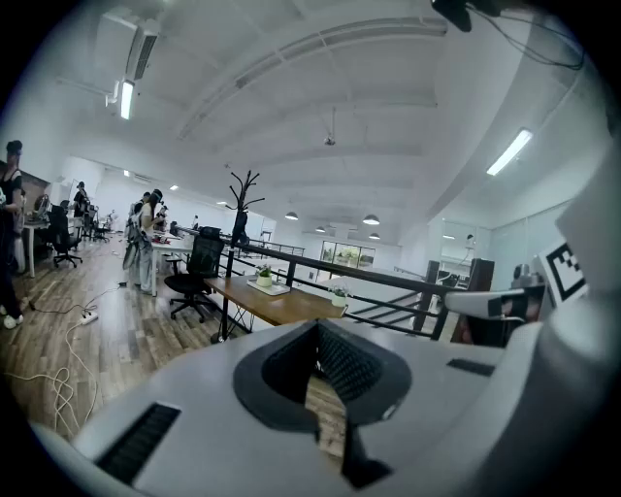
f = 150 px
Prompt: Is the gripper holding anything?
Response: No, it doesn't appear to be holding anything.

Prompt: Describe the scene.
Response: This is a fisheye view of a bright, open office or workshop with a white ceiling and a wood-look floor. Several people stand among desks and office chairs on the left, while a wooden table with small potted plants sits by a dark railing in the middle. Pale grey and black equipment fills the foreground.

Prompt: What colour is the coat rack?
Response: The coat rack is black.

Prompt: What's the distance to pixel x=400, y=374 from the camera position? No need to be exact.
Response: The depth is 5 centimeters.

Prompt: Depth-wise, how much farther is pixel x=292, y=269 than the tray plant at x=264, y=273? No need to be exact.
Response: Estimated 30 centimeters.

